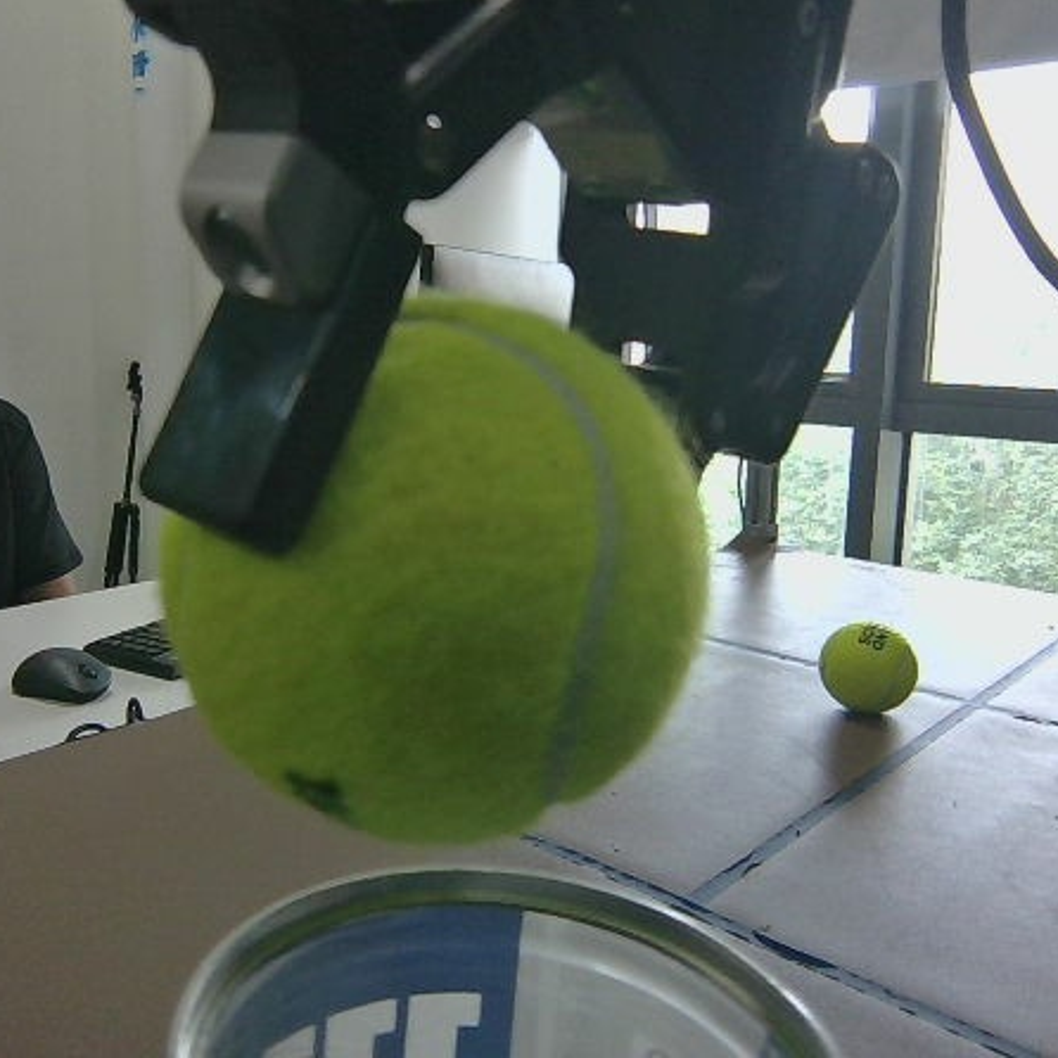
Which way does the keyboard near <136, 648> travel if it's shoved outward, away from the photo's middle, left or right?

Left.

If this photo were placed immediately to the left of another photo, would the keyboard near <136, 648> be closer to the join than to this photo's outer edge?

No.

